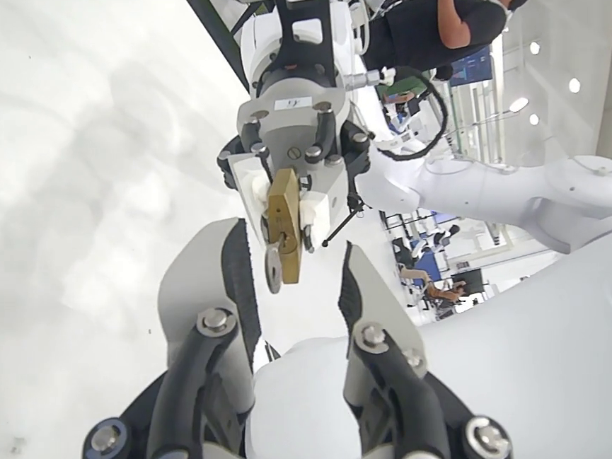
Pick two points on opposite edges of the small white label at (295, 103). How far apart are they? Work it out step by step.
Actual size ≈ 2.3 cm
Edges: (275, 106), (312, 101)
Size in the image = sqrt((312 - 275)^2 + (106 - 101)^2) = 37 px
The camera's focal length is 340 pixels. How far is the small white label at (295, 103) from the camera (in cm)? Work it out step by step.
Depth = focal length * actual size / size in the image = 340 * 2.3 / 37 = 21.1 cm
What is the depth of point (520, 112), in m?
5.44
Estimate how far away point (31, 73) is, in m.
0.25
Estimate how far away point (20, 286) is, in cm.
20.4
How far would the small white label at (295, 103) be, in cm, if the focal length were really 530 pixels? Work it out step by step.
Depth = focal length * actual size / size in the image = 530 * 2.3 / 37 = 32.9 cm
